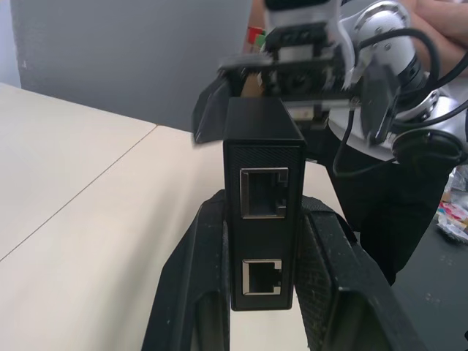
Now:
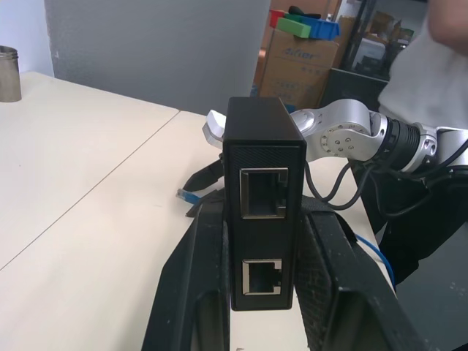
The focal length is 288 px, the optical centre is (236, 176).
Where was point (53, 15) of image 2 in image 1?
[20, 23]
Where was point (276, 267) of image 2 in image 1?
moved
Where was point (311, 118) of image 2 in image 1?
hidden
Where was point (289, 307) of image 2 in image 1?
on the gripper
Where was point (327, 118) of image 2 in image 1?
moved
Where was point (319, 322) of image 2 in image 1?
on the gripper
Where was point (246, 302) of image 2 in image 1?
on the gripper
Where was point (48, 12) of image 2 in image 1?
[15, 20]
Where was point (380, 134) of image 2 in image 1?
moved
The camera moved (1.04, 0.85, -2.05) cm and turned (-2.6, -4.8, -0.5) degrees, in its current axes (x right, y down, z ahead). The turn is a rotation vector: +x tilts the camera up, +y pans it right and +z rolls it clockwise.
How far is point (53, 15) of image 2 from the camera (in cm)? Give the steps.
Match in image 1: (20, 23)
Lens distortion: too large to triangulate
Depth ≈ 87.1 cm
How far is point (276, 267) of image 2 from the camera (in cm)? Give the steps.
Match in image 1: it moved, so can't triangulate
Depth ≈ 8.2 cm
